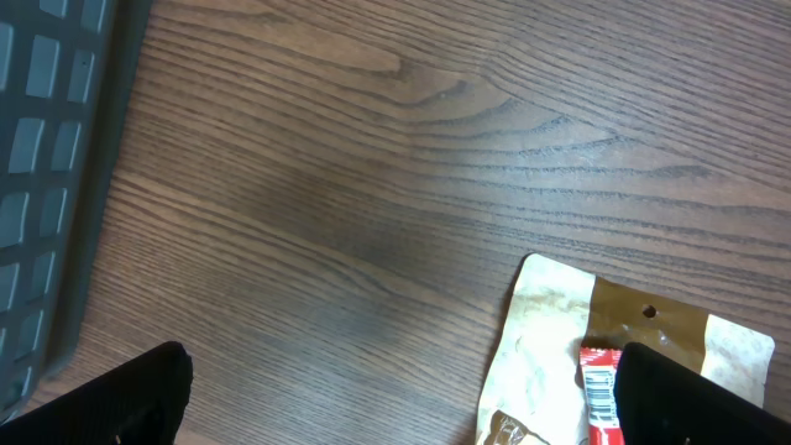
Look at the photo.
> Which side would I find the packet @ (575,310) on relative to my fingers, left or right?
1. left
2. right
2. right
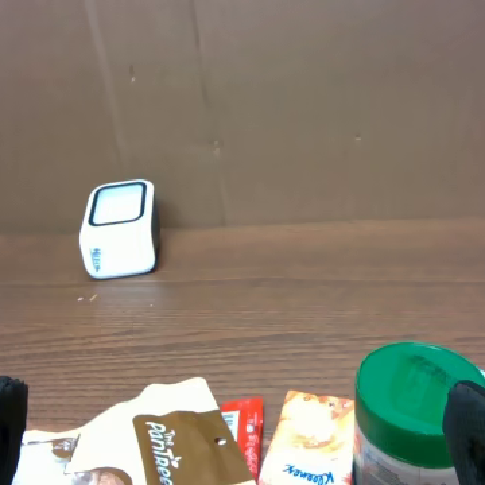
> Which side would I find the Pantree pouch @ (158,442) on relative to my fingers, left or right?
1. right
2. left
2. left
